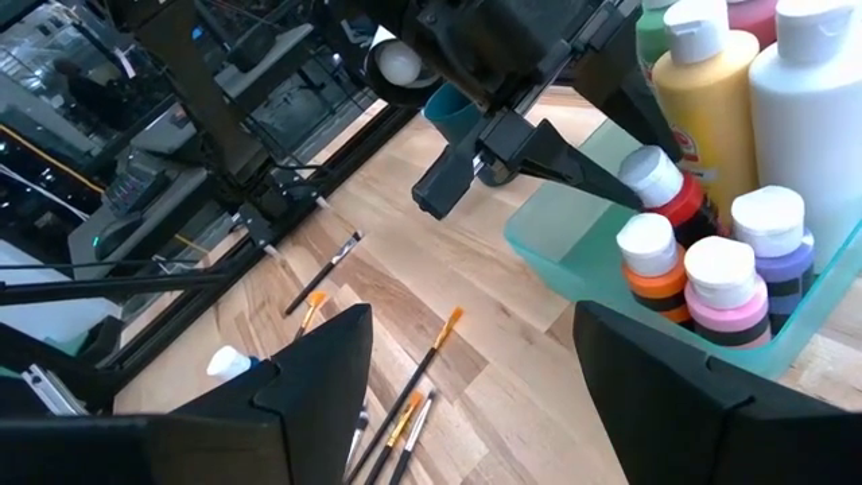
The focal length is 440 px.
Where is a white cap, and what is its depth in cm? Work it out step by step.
Location: (768, 210)
Opposite edges: (768, 186), (768, 256)
Span in pixels = 256 − 186 = 70 px
Real span ≈ 3.2 cm
Distance from the camera = focal length × real span / span in pixels = 440 × 3.2 / 70 = 20.1 cm
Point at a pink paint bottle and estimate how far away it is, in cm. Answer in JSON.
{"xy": [725, 288], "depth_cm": 18.6}
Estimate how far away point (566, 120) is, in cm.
50.1
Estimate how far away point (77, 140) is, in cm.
286.6
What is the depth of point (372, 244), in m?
0.540
